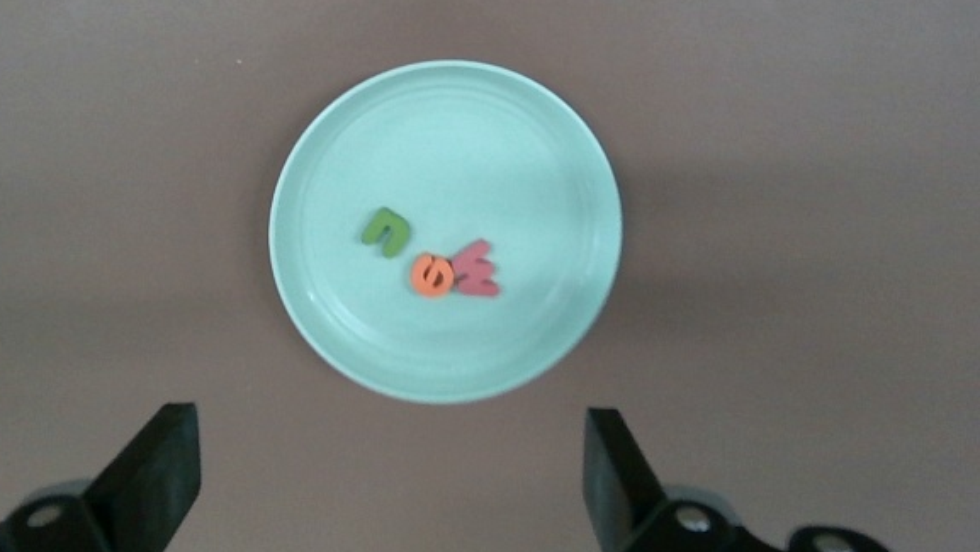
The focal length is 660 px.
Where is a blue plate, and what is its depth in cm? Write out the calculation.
Position in the image: (464, 146)
Endpoints: (270, 231), (620, 231)
Size in the image = 620 - 270 = 350 px
Physical size ≈ 19.8 cm
Distance from the camera = focal length × physical size / size in the image = 660 × 19.8 / 350 = 37.3 cm
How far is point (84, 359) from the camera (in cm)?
39.7
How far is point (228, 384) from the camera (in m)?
0.406
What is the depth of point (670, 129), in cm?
39.3
